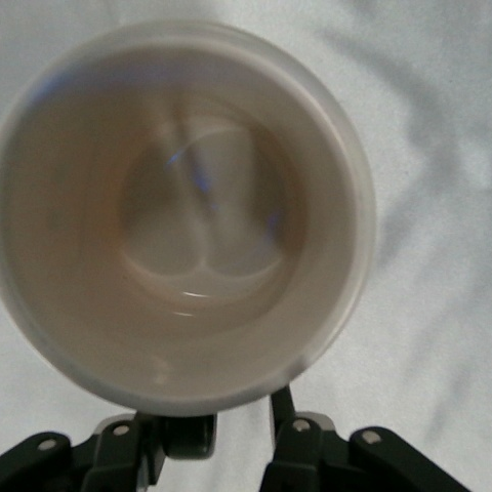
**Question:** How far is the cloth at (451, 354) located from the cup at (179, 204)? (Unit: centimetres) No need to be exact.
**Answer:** That's roughly 15 centimetres.

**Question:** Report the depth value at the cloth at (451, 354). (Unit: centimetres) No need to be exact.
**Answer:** The depth is 20 centimetres.

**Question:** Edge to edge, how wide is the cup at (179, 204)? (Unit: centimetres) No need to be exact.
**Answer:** It's about 10 centimetres across.

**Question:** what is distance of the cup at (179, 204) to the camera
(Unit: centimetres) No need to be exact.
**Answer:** The camera is 17 centimetres from the cup at (179, 204).

